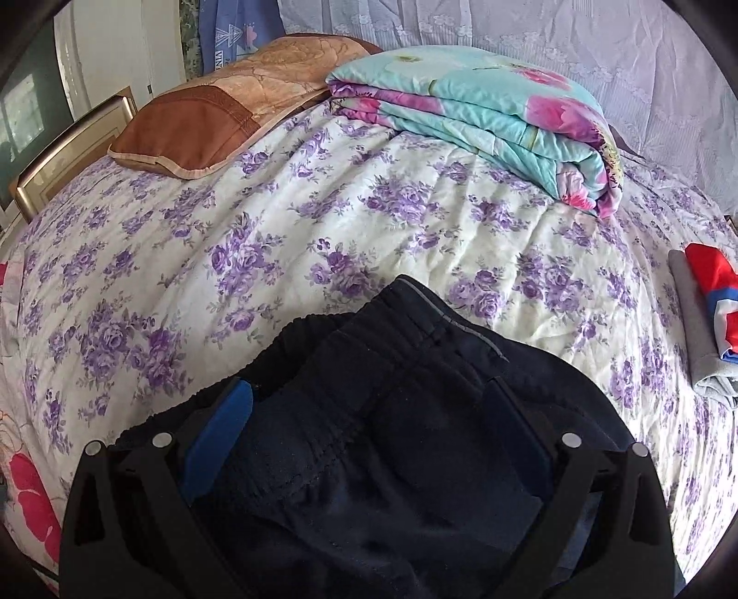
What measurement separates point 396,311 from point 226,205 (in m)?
0.202

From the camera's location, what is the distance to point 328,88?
1.252 feet

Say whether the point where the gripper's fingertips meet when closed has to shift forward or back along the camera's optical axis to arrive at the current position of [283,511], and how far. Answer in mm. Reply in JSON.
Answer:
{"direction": "back", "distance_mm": 20}

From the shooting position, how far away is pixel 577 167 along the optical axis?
0.803 ft

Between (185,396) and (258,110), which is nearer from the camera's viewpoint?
(185,396)

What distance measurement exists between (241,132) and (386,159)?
0.196 metres

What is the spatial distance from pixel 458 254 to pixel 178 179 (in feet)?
1.131

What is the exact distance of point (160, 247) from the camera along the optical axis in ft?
0.674

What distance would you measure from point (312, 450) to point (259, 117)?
1.303 feet

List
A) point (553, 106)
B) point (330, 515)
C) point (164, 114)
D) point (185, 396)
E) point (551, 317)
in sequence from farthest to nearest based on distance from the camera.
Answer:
point (164, 114)
point (553, 106)
point (551, 317)
point (185, 396)
point (330, 515)

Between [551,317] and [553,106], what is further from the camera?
[553,106]

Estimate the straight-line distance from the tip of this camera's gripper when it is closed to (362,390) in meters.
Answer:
0.013

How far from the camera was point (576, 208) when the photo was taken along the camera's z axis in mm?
260

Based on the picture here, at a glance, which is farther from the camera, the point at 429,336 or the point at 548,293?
the point at 548,293

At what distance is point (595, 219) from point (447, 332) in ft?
0.921

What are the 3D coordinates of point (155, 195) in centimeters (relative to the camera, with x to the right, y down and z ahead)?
(-26.7, -13.6, 26.7)

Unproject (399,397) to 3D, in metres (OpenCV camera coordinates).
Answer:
(0.017, 0.048, 0.138)

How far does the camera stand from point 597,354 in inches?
6.57

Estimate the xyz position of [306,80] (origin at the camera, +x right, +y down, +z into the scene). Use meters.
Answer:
(-0.102, -0.378, 0.365)

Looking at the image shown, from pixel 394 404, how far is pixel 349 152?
273 mm

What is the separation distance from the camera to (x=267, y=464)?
117 millimetres

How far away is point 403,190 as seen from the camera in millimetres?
255

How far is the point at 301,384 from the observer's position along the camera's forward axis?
0.469ft

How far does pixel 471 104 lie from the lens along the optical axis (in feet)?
0.899

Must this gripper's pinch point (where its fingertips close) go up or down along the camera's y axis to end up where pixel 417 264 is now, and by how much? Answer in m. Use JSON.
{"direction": "up", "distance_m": 0.064}

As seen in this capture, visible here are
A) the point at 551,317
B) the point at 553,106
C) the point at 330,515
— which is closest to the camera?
the point at 330,515

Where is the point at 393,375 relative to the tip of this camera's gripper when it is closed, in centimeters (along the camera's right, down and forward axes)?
(1.4, 0.3, 1.2)
